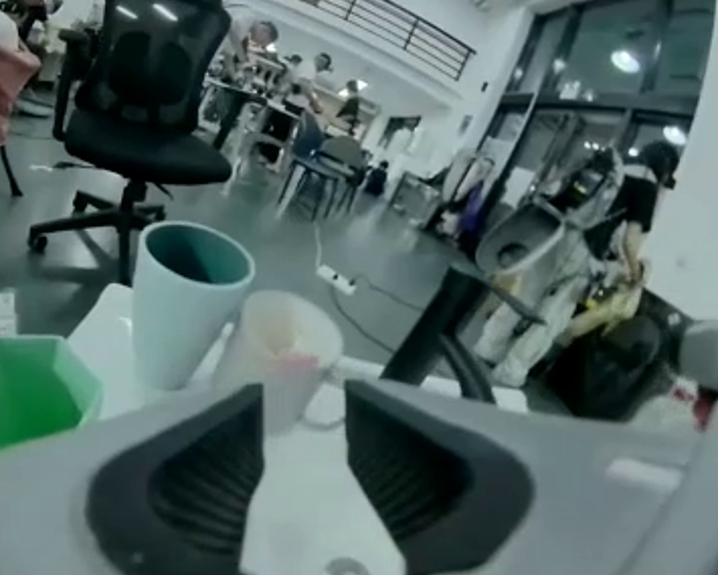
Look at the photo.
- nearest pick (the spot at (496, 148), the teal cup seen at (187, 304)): The teal cup seen at (187, 304).
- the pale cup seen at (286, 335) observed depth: 0.23m.
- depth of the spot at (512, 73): 4.34m.
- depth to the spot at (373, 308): 1.69m.
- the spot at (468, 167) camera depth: 4.60m.
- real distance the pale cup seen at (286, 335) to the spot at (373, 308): 1.47m.
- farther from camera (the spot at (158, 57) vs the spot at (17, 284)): The spot at (158, 57).
